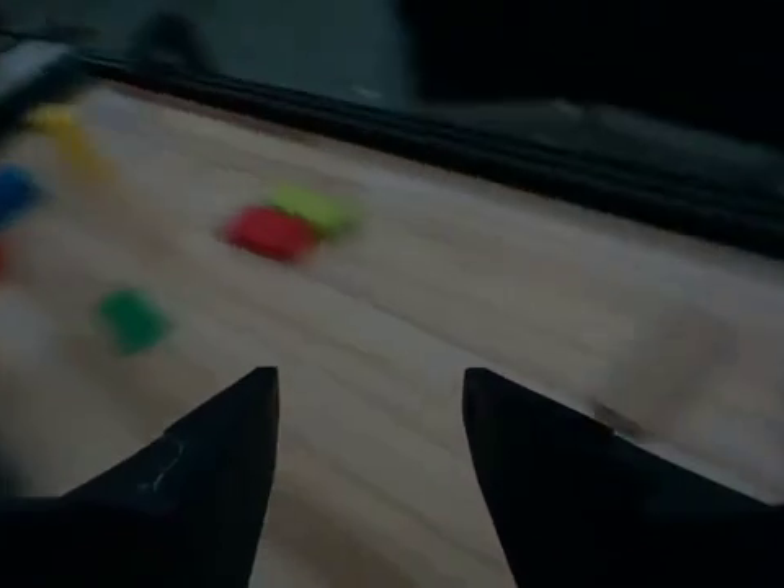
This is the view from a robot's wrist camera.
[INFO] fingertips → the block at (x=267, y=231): 276mm.
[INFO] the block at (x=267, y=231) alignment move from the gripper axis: Left: 51mm, down: 33mm.
